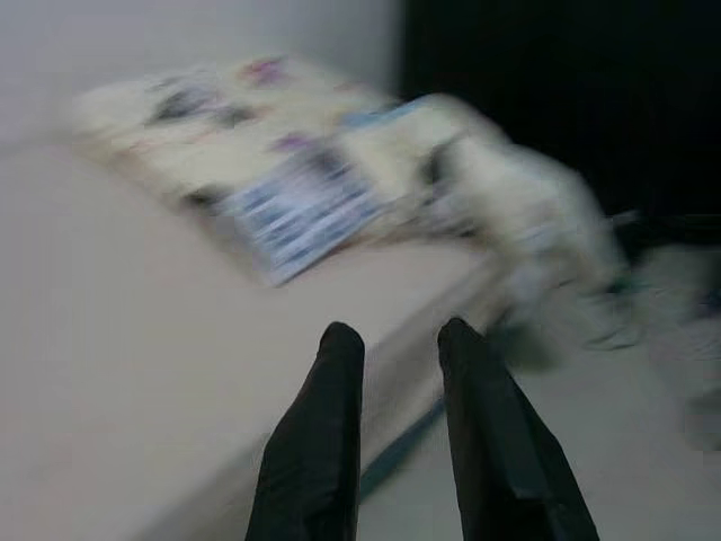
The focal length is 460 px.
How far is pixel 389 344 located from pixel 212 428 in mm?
241

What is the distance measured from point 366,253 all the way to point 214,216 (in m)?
0.258

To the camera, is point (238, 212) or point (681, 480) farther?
point (681, 480)

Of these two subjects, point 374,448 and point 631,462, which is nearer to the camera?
point 374,448

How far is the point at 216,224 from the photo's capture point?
727 mm

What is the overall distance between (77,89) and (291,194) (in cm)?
59.3

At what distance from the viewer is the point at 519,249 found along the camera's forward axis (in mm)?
701

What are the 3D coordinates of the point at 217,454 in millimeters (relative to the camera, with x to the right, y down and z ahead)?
(-150, 191, 468)

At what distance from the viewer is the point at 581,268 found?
2.637 feet

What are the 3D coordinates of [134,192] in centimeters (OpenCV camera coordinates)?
(-39.9, -13.4, 79.5)

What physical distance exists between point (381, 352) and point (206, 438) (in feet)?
0.766

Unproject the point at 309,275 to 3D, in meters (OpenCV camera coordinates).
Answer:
(-0.078, 0.009, 0.654)

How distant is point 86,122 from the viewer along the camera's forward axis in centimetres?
95.3

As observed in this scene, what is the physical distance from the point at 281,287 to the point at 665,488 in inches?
32.44

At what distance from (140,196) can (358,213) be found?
39.1cm

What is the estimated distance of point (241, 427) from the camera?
1.594 feet

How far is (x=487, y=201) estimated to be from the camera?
687mm

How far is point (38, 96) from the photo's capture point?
885 mm

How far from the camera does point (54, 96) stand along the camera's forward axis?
902 mm

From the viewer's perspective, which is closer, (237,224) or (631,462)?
(237,224)

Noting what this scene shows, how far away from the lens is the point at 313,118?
934 millimetres
